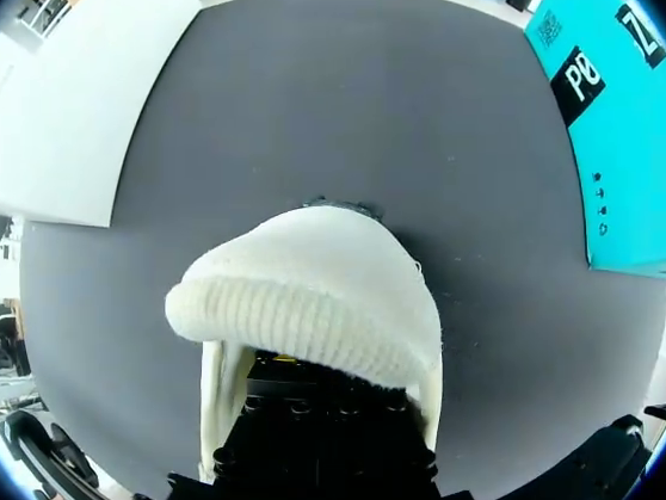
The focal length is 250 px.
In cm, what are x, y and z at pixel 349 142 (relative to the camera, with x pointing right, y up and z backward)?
(1.0, 6.7, -14.8)

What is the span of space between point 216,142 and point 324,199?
0.091m

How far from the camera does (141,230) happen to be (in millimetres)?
155

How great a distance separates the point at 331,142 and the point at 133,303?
0.192 meters

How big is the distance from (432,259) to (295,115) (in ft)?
0.420

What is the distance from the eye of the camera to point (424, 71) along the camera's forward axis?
14.9cm

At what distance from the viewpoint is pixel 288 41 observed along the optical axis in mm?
161

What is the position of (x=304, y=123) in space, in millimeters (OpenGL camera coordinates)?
(-18, 83, -151)

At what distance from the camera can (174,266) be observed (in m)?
0.150

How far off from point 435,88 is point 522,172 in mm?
88

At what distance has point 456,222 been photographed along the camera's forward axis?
0.139 meters

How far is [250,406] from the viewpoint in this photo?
0.068m

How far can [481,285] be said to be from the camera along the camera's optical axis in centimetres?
13.5

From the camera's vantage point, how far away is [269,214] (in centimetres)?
14.7

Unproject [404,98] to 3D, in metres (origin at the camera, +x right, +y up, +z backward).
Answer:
(0.050, 0.105, -0.148)

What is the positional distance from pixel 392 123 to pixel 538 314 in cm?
16.7

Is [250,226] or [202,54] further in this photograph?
[202,54]

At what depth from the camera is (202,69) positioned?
0.542ft

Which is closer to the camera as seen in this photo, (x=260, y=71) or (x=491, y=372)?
(x=491, y=372)

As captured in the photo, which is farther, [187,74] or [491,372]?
[187,74]

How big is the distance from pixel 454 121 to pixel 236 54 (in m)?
0.191
